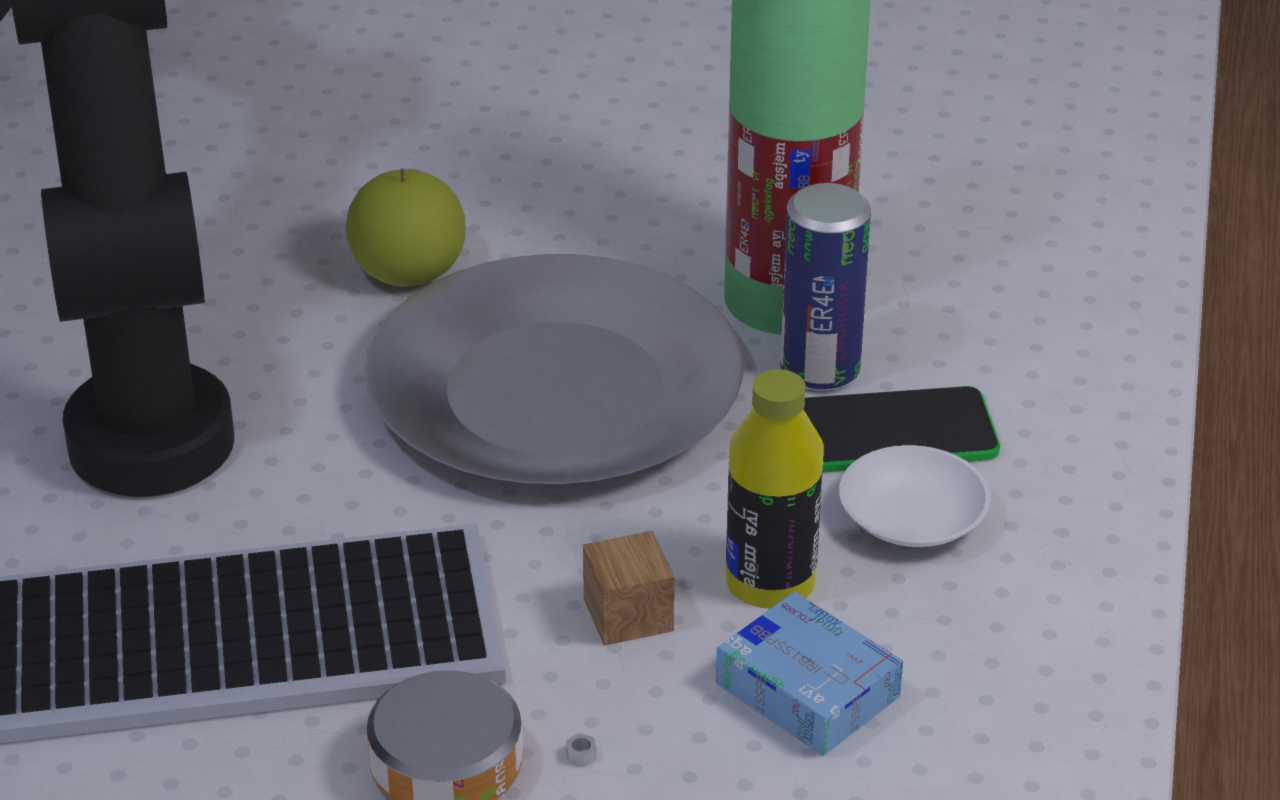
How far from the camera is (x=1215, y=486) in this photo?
3.08 m

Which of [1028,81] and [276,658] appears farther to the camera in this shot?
[1028,81]

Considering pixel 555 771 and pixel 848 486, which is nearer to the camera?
pixel 555 771

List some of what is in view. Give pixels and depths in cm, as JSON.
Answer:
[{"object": "box", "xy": [809, 672], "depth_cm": 150.4}]

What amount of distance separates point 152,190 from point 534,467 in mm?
292

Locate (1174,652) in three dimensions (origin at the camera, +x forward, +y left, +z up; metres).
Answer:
(1.561, -0.312, -0.147)

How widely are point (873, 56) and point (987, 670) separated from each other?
27.10 inches

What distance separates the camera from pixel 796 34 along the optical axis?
166.0 cm

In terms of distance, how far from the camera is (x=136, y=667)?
60.05 inches

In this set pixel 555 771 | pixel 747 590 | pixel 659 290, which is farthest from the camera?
pixel 659 290

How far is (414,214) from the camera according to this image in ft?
5.90

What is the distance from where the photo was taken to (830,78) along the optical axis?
5.523 ft

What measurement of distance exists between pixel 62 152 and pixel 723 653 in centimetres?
48.9

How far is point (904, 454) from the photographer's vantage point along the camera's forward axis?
1677 millimetres

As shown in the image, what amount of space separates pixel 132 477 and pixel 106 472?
0.056ft

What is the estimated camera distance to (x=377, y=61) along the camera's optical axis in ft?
6.83

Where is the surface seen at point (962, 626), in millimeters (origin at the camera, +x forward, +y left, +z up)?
(1578, -190, -134)

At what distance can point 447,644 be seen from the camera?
1541 millimetres
